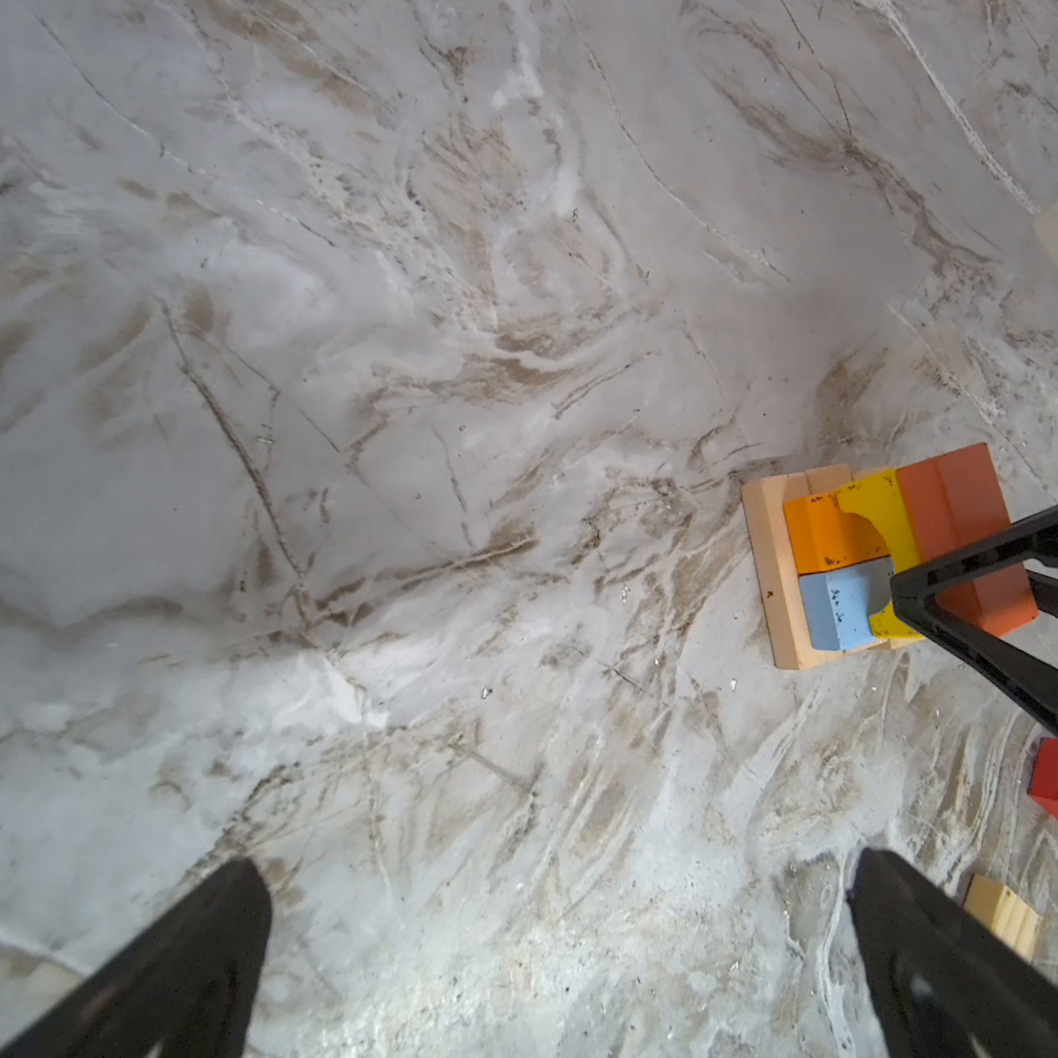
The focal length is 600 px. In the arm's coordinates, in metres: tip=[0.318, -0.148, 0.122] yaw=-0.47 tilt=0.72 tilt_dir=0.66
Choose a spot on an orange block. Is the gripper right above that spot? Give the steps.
Orange block: at (835, 538)
Spot straight below the gripper: (439, 778)
Offset right in the image ≈ 0.146 m
Offset up in the image ≈ 0.080 m
Image right, in the arm's axes = (cos(yaw), sin(yaw)) = (cos(-0.47), sin(-0.47)) = (0.892, -0.453)
Image up, in the arm's axes = (-sin(yaw), cos(yaw)) = (0.453, 0.892)
Move = offset right · image right + offset up · image up = 0.146 · (0.892, -0.453) + 0.080 · (0.453, 0.892) = (0.166, 0.005) m
Target = tip + move = (0.318, -0.148) + (0.166, 0.005) = (0.484, -0.143) m
Distance to move = √(0.166² + 0.005²) = 0.166 m
Lined up (within 0.02 m)? 0.166 ≥ 0.02, so no
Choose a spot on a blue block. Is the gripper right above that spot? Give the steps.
Blue block: at (847, 592)
Spot straight below the gripper: (439, 778)
Offset right in the image ≈ 0.150 m
Offset up in the image ≈ 0.060 m
Image right, in the arm's axes = (cos(yaw), sin(yaw)) = (cos(-0.47), sin(-0.47)) = (0.892, -0.453)
Image up, in the arm's axes = (-sin(yaw), cos(yaw)) = (0.453, 0.892)
Move = offset right · image right + offset up · image up = 0.150 · (0.892, -0.453) + 0.060 · (0.453, 0.892) = (0.161, -0.014) m
Target = tip + move = (0.318, -0.148) + (0.161, -0.014) = (0.479, -0.162) m
Distance to move = √(0.161² + (-0.014)²) = 0.162 m
Lined up (within 0.02 m)? 0.162 ≥ 0.02, so no
